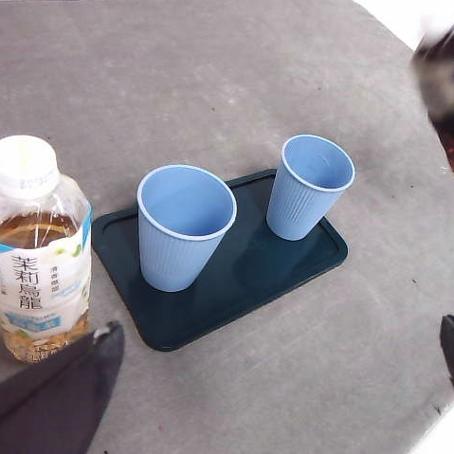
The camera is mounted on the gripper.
### If someone said the camera shows the blue cup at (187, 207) on the gripper's left, would you agree or disagree?
agree

### As the camera sees it, on which side, left or right, is the blue cup free to be touched without a sideways swipe also catching the white cap at (23, 164)?
right

### If a ripple spread out evenly in all directions from the camera, which object would it pass first, the white cap at (23, 164) or the blue cup?
the white cap

### If the gripper's shell got scuffed by the bottle at (33, 211), which side, left or right in the camera's view, would the scuff least likely be on?
right

### Gripper's trailing side when heading for the bottle at (33, 211), camera view: right or left?
right

